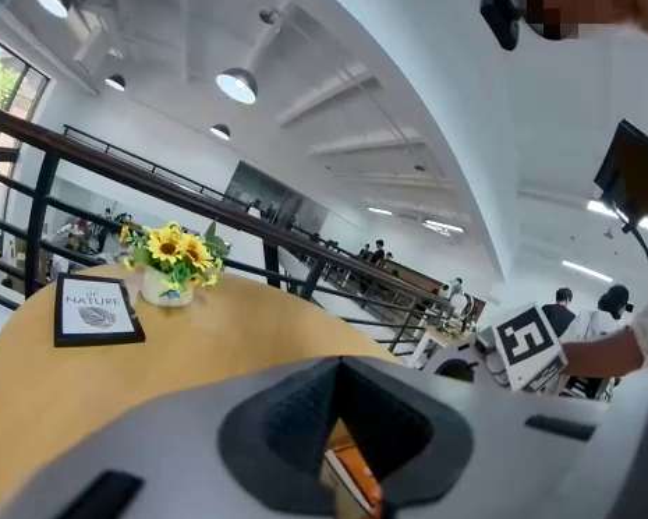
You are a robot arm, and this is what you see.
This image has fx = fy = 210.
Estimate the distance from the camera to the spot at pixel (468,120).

Around 1.42 metres.

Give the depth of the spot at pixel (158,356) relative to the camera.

The depth is 0.29 metres.

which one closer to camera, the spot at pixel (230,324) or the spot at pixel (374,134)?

Closer: the spot at pixel (230,324)

